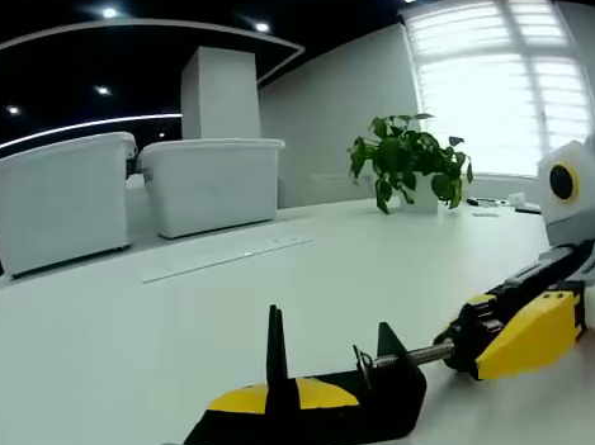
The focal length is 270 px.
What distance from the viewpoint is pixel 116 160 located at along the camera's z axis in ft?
1.640

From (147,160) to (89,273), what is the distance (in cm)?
32.0

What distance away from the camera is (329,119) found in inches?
124.79

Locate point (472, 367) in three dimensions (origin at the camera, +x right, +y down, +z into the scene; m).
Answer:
(0.089, 0.069, 0.098)

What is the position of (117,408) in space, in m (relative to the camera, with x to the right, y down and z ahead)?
(-0.101, 0.102, 0.097)

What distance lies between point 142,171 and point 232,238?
0.319 meters

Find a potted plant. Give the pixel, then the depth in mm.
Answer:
(409,159), 756 mm

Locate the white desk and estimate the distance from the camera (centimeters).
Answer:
[98,349], 15.4 centimeters

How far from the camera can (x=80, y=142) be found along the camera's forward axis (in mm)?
429

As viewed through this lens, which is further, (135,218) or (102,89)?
(102,89)

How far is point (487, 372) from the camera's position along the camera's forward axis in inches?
2.94

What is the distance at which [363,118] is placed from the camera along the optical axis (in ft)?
9.081

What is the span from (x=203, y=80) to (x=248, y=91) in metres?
0.548

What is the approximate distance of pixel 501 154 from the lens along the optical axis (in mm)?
1714

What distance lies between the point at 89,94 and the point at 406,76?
430.7cm

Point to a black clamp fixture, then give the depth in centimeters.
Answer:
(386, 380), 9.2 centimeters

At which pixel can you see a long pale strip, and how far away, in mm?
(231, 254), 442 mm

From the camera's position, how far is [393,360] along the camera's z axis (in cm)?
9.5

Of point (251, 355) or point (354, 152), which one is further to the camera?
point (354, 152)

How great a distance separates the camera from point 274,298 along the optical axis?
0.834 feet

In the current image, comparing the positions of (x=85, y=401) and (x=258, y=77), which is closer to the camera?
(x=85, y=401)

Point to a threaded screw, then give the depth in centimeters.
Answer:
(424, 353), 9.9 centimeters
